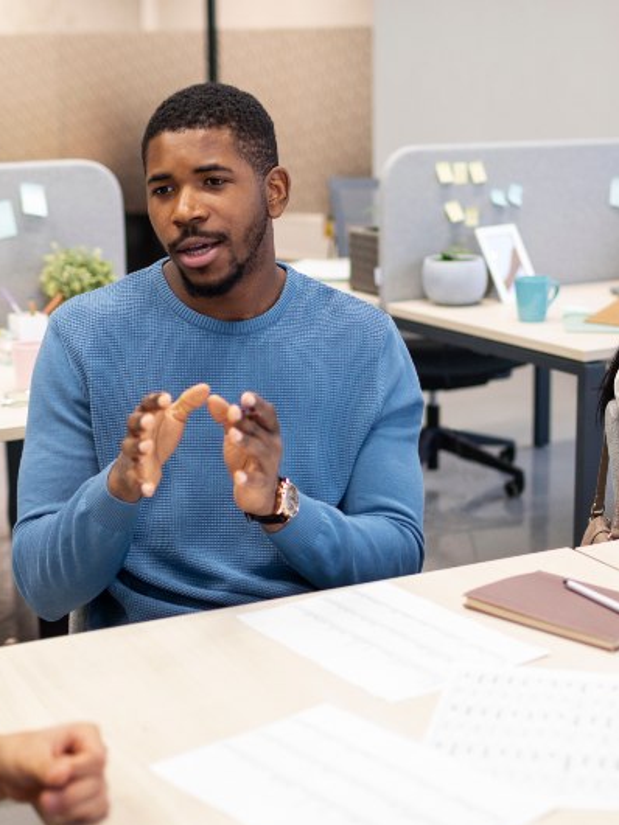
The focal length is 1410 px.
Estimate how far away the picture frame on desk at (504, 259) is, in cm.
381.8
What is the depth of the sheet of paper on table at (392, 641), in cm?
147.9
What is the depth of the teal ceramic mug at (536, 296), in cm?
346.1
